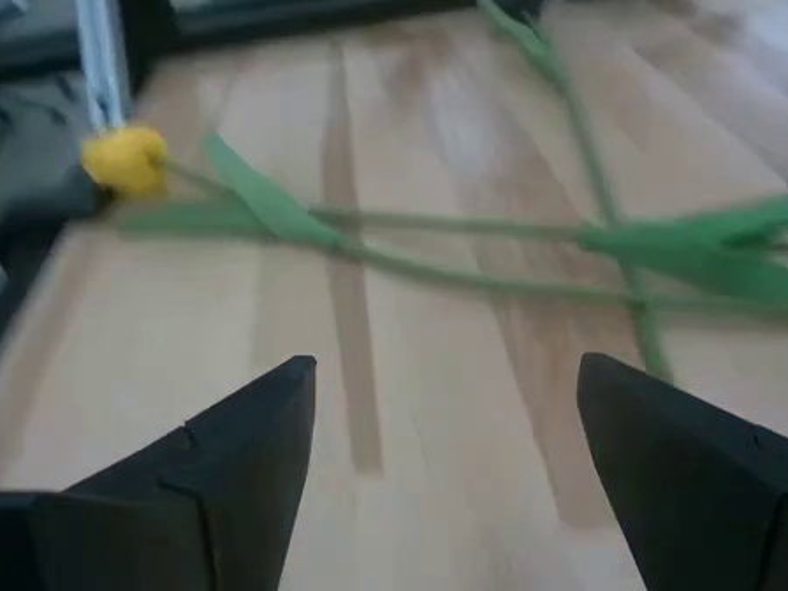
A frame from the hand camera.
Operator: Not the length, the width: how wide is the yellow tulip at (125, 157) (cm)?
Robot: approximately 4.0 centimeters
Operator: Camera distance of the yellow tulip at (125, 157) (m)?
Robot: approximately 0.275 meters
